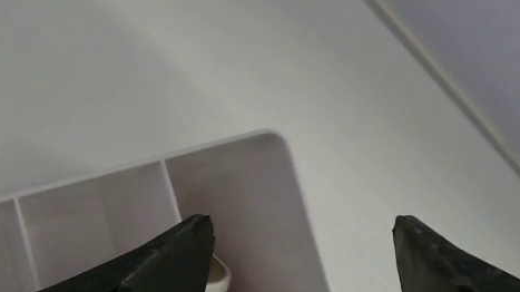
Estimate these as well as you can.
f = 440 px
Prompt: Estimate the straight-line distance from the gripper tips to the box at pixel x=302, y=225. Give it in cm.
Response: I'd put it at 4.2 centimetres.

